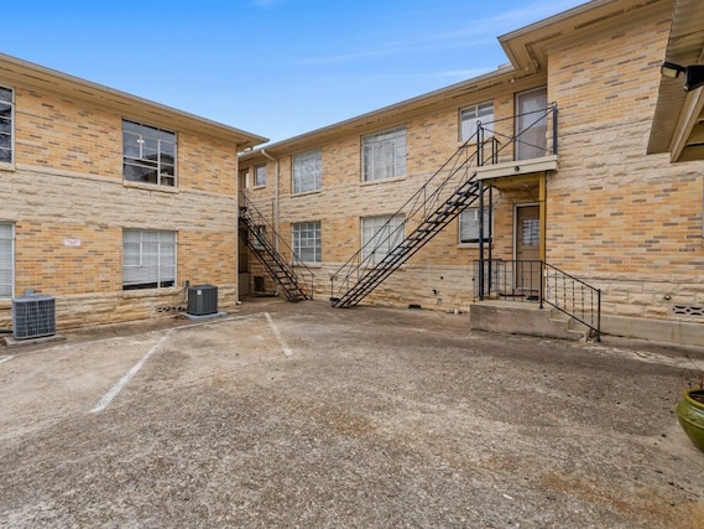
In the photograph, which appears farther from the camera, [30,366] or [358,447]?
[30,366]

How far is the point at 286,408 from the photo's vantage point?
4.56 m

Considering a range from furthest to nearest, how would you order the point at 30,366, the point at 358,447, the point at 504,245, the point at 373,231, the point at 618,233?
the point at 373,231
the point at 504,245
the point at 618,233
the point at 30,366
the point at 358,447

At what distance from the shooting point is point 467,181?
10909 mm

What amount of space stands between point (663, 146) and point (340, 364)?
18.8ft

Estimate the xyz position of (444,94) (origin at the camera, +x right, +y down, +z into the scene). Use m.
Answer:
(3.06, -5.57, 11.82)

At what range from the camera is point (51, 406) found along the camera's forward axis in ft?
15.6

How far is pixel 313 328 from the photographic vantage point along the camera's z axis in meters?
9.69

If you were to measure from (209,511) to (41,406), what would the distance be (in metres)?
3.67

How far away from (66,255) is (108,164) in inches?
117

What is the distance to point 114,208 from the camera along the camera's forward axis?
10.9 m

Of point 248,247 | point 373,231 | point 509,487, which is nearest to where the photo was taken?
point 509,487

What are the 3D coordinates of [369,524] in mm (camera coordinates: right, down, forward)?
(124, 1832, 2541)

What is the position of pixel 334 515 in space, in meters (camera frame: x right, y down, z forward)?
(-0.12, 1.83, 2.63)

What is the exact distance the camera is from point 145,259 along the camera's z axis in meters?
11.7

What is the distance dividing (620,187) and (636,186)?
0.30 metres

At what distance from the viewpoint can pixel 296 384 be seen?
17.7 feet

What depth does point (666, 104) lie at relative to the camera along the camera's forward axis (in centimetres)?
387

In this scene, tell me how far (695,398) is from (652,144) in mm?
3239

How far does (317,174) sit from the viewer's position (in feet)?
53.8

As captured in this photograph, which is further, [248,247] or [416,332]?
[248,247]

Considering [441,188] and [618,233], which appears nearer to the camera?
[618,233]

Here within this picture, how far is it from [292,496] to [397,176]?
12.3m
